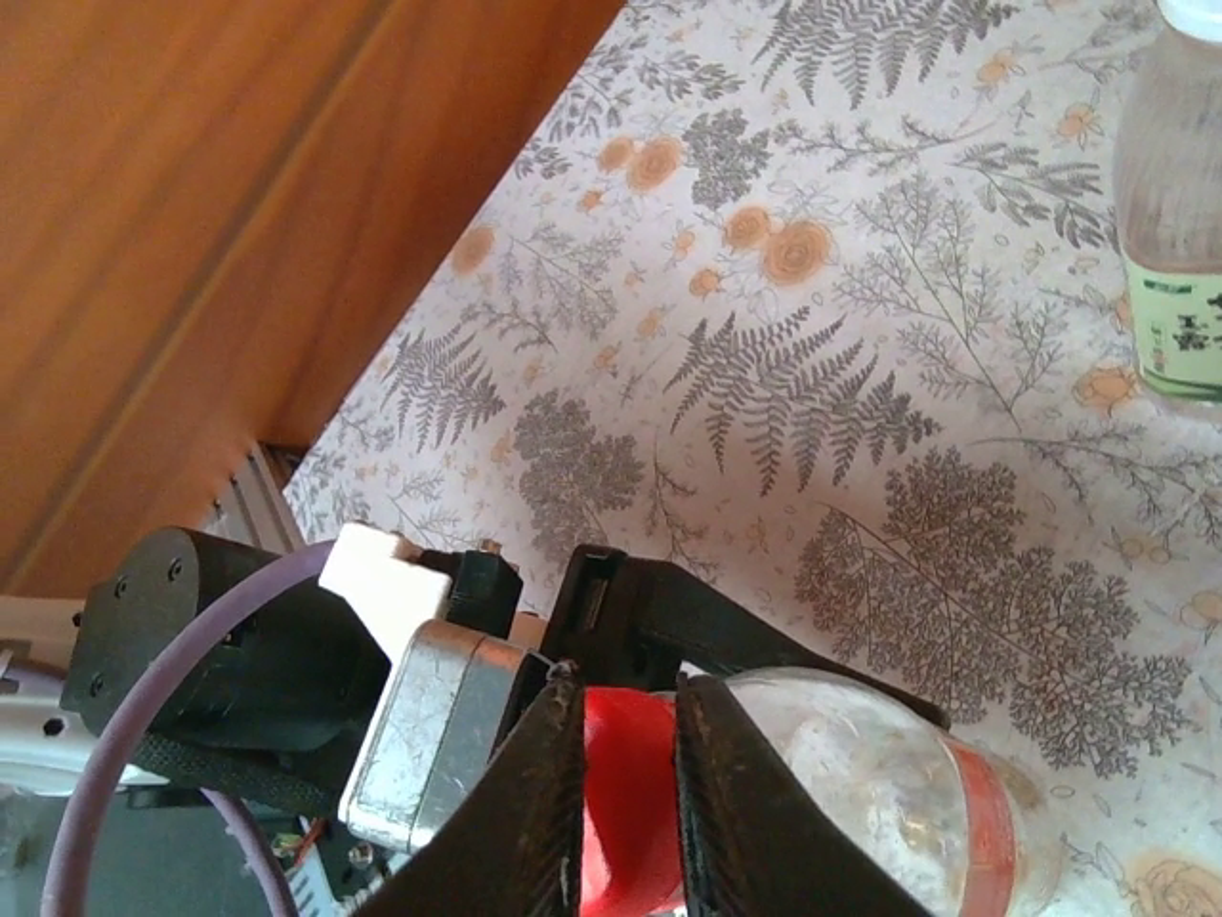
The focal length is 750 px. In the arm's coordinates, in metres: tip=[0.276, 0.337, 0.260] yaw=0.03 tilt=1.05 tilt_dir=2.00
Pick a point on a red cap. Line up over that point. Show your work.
Red cap: pixel (632, 812)
Going straight down, the gripper lands at: (664, 721)
Error right in the image: about -0.004 m
Error up in the image: about -0.012 m
Image right, in the arm's axes = (cos(yaw), sin(yaw)) = (cos(0.03), sin(0.03)) = (1.000, 0.030)
Image up, in the arm's axes = (-sin(yaw), cos(yaw)) = (-0.030, 1.000)
Move = error right * image right + error up * image up = -0.004 * (1.000, 0.030) + (-0.012) * (-0.030, 1.000) = (-0.004, -0.012) m
Target = tip + move = (0.276, 0.337) + (-0.004, -0.012) = (0.272, 0.325) m
Length of the move = sqrt((-0.004)^2 + (-0.012)^2) = 0.013 m
Lined up before the move (within 0.02 m)? 0.013 < 0.02, so yes
